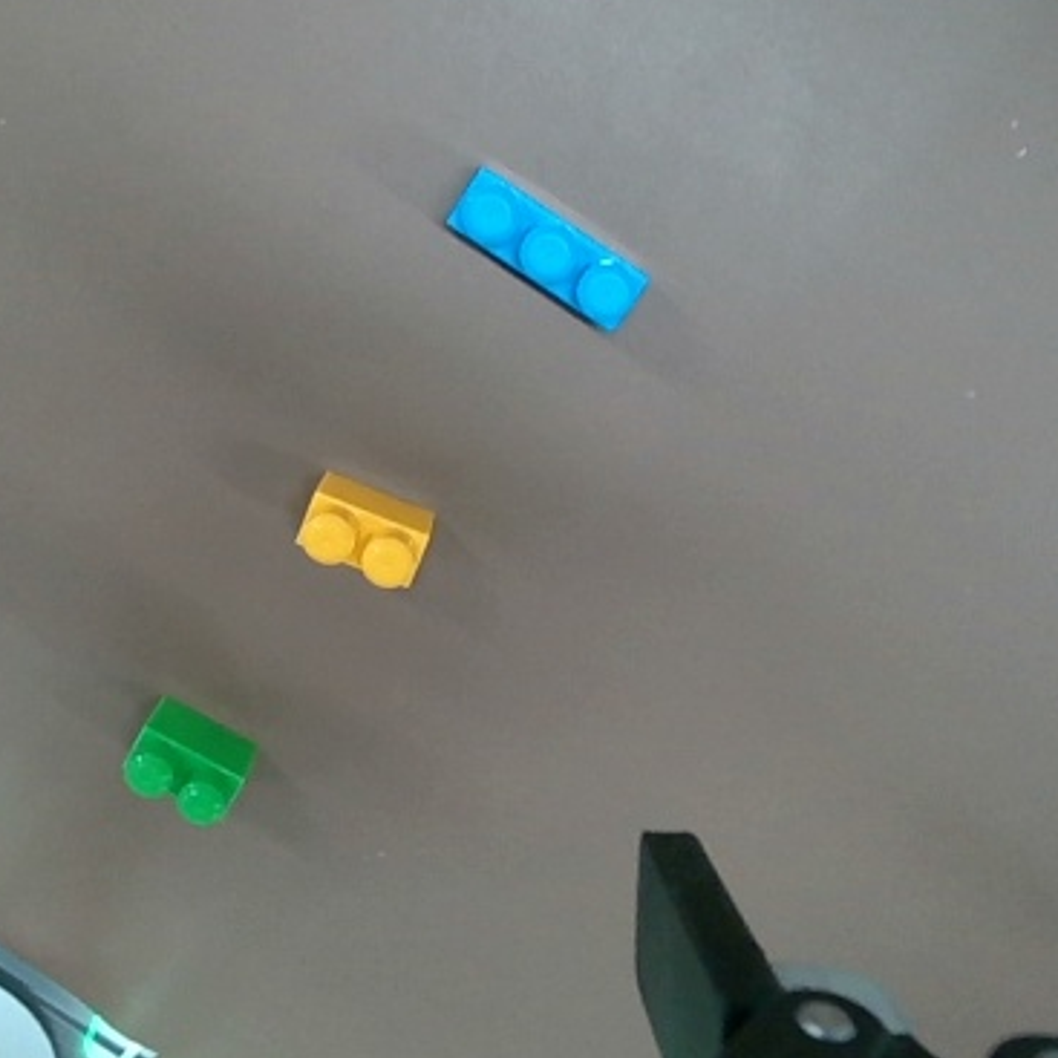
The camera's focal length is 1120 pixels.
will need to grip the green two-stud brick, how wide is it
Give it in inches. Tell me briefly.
In reality, the green two-stud brick is 1.7 inches wide.
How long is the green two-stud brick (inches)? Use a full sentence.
The overall length of the green two-stud brick works out to 2.5 inches.
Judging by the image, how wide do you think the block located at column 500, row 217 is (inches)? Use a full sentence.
Measured across, the block located at column 500, row 217 comes to 1.3 inches.
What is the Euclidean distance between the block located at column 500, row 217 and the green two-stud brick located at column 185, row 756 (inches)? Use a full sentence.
The distance separating the block located at column 500, row 217 and the green two-stud brick located at column 185, row 756 is roughly 13.0 inches.
